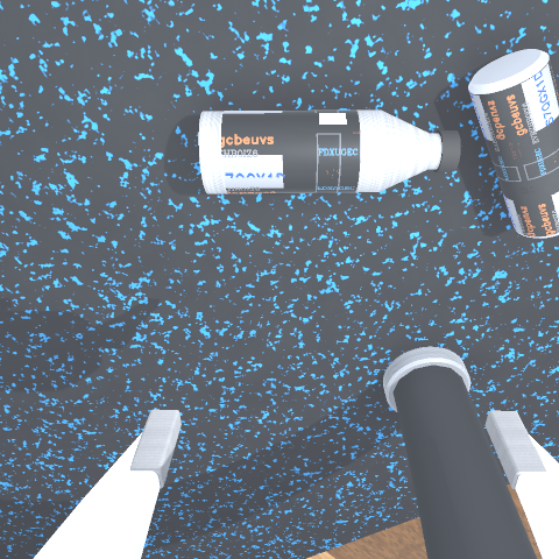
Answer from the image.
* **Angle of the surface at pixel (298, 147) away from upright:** 64 deg
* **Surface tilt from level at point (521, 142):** 23 deg
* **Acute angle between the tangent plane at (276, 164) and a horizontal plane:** 3 deg
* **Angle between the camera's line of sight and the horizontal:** 57 deg
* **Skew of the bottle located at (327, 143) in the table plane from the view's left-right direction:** 2 deg
